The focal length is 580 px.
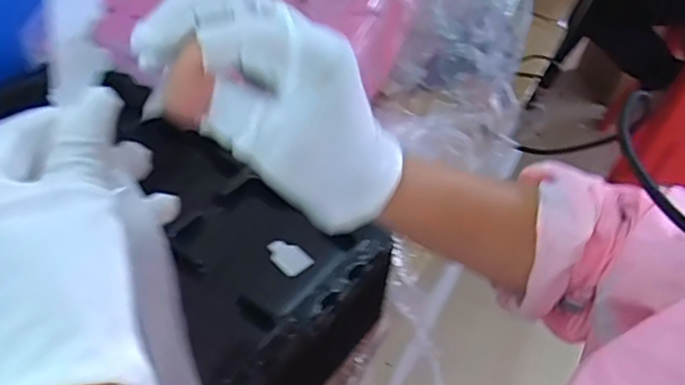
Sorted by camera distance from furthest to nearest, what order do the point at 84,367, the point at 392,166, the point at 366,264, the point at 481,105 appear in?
the point at 481,105
the point at 366,264
the point at 392,166
the point at 84,367

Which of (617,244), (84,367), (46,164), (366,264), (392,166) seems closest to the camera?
(84,367)

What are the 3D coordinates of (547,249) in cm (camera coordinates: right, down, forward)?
(11.1, 3.1, 31.6)

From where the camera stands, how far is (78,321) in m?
0.176

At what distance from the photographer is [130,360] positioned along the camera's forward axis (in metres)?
0.183

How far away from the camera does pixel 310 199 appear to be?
0.260m

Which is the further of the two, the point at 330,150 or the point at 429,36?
the point at 429,36

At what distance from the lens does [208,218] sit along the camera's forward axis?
0.400 meters

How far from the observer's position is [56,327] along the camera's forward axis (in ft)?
0.566

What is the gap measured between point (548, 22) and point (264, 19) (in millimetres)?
672

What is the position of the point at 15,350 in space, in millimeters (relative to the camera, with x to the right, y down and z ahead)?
(-95, 46, 169)

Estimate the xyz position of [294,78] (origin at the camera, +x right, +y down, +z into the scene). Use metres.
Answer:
(-0.019, -0.046, 0.237)

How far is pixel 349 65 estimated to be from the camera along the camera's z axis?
0.245 m

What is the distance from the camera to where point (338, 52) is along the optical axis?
242mm

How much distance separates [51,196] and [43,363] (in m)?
0.054

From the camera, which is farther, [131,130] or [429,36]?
[429,36]

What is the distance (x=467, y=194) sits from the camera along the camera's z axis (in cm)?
30.4

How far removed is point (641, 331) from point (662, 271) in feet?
0.131

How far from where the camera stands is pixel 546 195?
31.5 cm

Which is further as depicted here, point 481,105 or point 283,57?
point 481,105

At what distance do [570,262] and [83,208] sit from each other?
9.71 inches

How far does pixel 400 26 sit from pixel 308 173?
0.408 metres

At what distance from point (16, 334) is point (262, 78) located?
128mm
